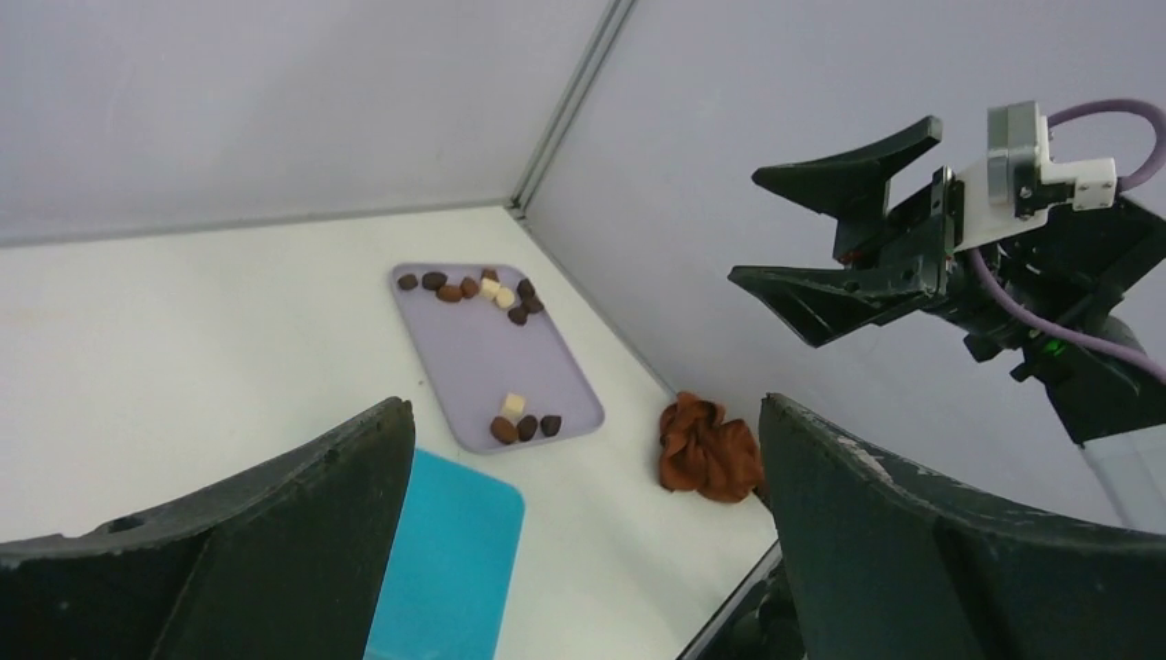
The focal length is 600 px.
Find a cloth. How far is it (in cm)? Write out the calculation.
Location: (710, 457)
Edges: (712, 403), (712, 499)
Span in pixels = 499 − 403 = 96 px
Physical span ≈ 13.7 cm
Depth = focal length × physical span ÷ span in pixels = 600 × 13.7 ÷ 96 = 85.6 cm
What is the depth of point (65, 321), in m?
0.549
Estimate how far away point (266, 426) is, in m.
0.573
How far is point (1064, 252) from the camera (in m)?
0.366
